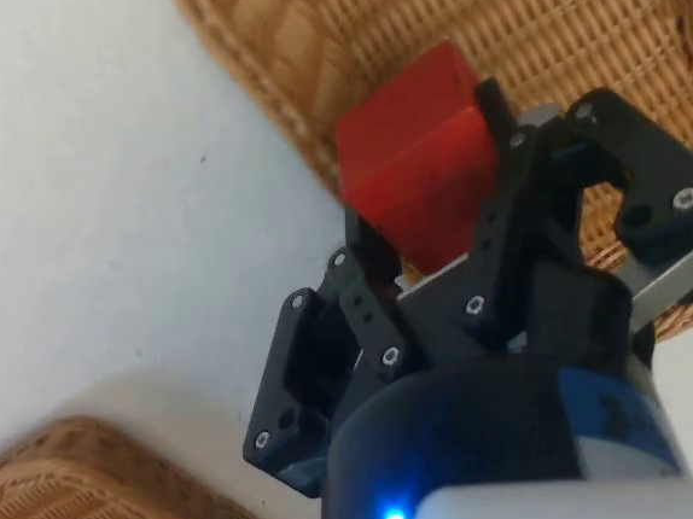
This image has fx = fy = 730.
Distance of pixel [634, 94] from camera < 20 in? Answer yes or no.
Yes
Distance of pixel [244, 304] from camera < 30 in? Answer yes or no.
Yes
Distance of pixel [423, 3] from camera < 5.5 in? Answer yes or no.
No
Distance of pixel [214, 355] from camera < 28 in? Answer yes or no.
Yes
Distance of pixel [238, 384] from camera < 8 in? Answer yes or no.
No
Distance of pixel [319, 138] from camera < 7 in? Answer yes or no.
No
